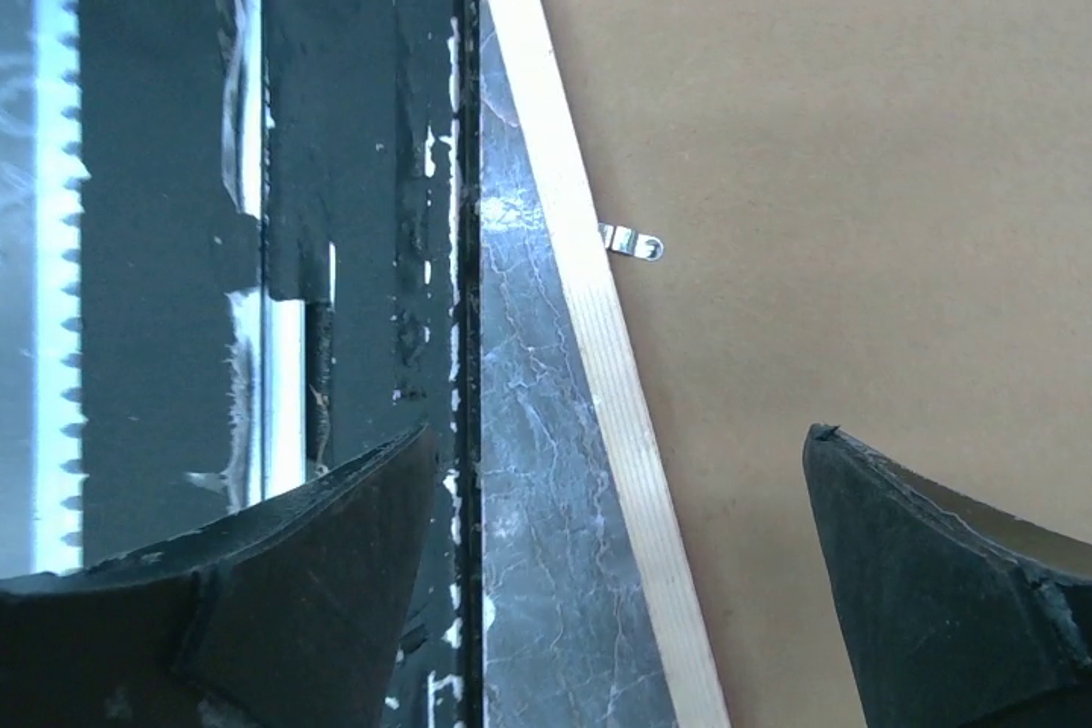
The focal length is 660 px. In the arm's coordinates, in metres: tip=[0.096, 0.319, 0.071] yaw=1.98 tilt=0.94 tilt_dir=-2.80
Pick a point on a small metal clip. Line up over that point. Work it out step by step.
Small metal clip: at (627, 241)
Spot straight below the gripper: (604, 427)
Offset right in the picture: about 0.007 m
Offset up in the picture: about 0.060 m
Picture right, in the arm's axes = (cos(yaw), sin(yaw)) = (cos(1.98), sin(1.98)) = (-0.398, 0.917)
Picture up, in the arm's axes = (-sin(yaw), cos(yaw)) = (-0.917, -0.398)
Move = offset right * picture right + offset up * picture up = 0.007 * (-0.398, 0.917) + 0.060 * (-0.917, -0.398) = (-0.058, -0.017) m
Target = tip + move = (0.096, 0.319) + (-0.058, -0.017) = (0.038, 0.302) m
Length of the move = sqrt((-0.058)^2 + (-0.017)^2) = 0.060 m
Already lined up (within 0.02 m)? 0.060 >= 0.02, so no
